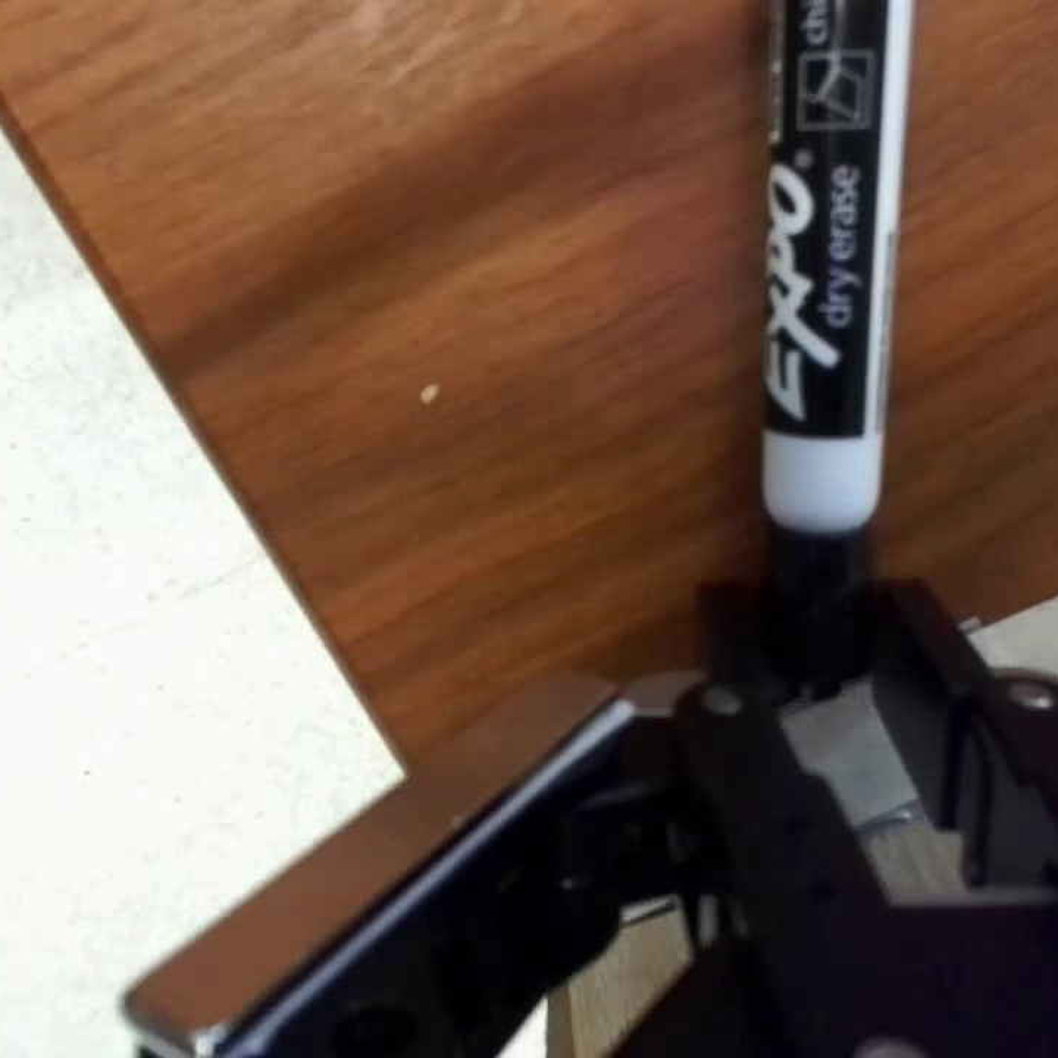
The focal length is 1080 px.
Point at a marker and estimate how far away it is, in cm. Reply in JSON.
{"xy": [828, 365], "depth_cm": 14.5}
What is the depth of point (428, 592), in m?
0.17
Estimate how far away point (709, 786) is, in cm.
10.7
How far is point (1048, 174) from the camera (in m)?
0.16
